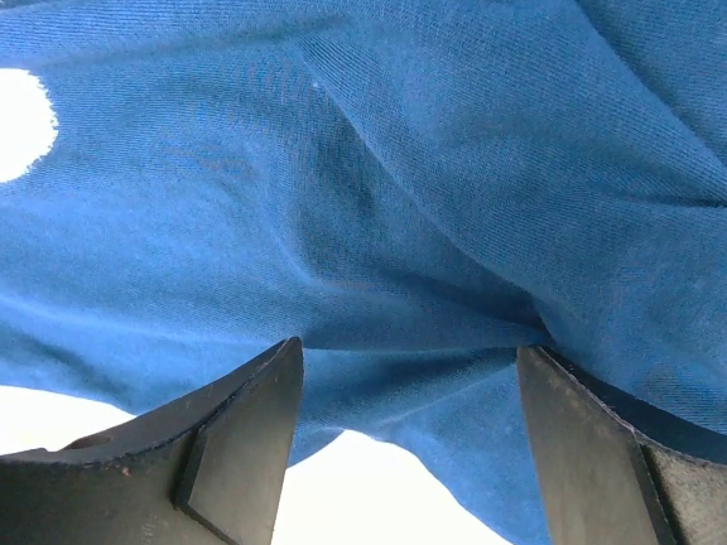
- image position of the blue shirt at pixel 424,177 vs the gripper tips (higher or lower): higher
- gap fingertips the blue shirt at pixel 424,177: 5.3 cm
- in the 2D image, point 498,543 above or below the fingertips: below
